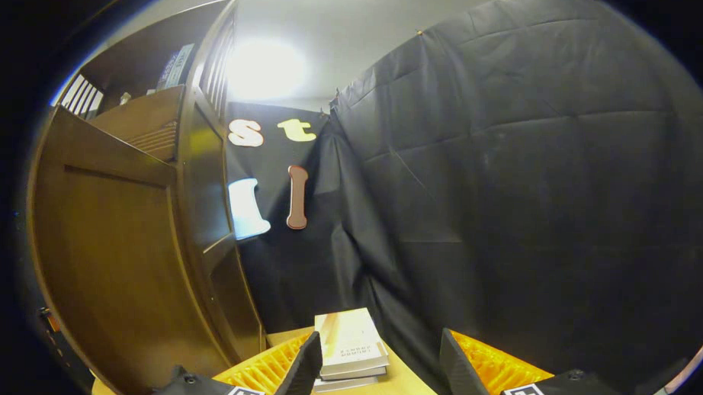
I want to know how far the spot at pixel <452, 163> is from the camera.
About 68.9 centimetres.
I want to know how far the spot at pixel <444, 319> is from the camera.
About 70.4 centimetres.
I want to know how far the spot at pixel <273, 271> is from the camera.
About 82.9 centimetres.
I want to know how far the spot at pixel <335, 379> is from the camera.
About 40.7 centimetres.
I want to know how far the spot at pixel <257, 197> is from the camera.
About 90.5 centimetres.
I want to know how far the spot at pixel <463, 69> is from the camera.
About 62.4 centimetres.
